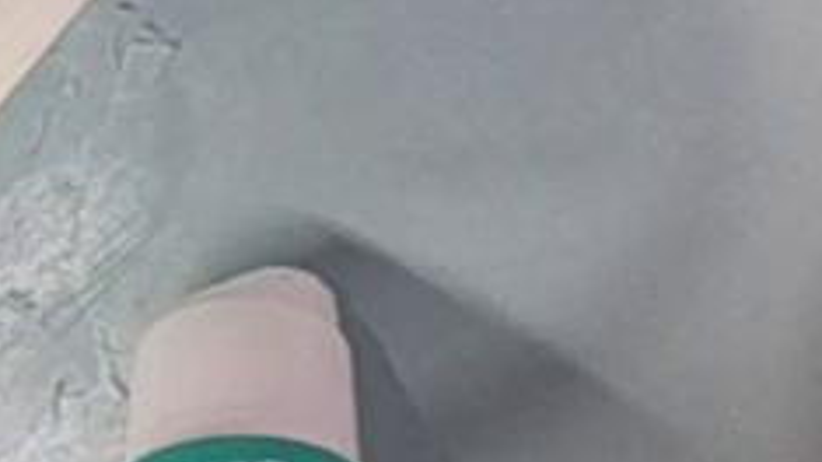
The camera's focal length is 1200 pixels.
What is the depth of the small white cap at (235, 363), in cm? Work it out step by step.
Real size ≈ 2.0 cm
Opposite edges: (139, 362), (352, 366)
Size in pixels = √((352 - 139)² + (366 - 362)²) = 213 px
Distance from the camera = focal length × real size / size in pixels = 1200 × 2.0 / 213 = 11.3 cm
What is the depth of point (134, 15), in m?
0.121
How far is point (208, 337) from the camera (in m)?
0.106
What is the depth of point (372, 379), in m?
0.119
